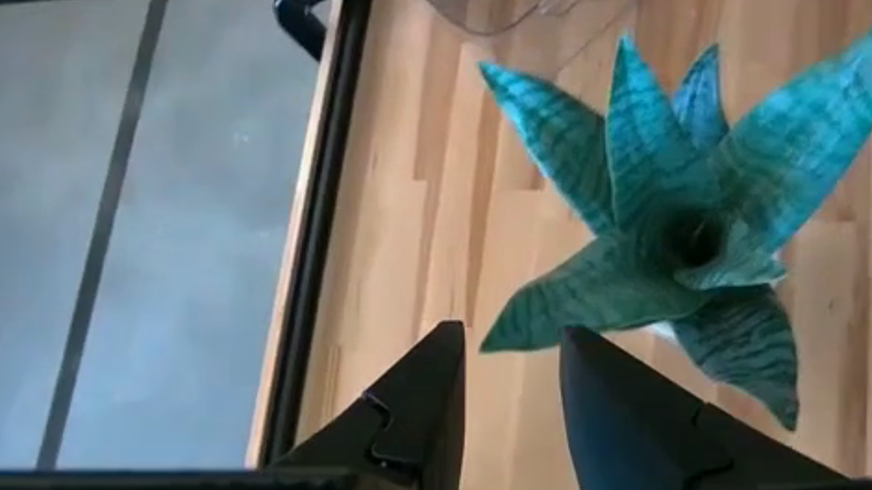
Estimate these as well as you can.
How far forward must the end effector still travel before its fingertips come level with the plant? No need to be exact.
The fingertips would come level with the plant after a forward move of 18 cm.
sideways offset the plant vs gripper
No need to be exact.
To be in line with the plant, the fingertips should slide 9 cm right.
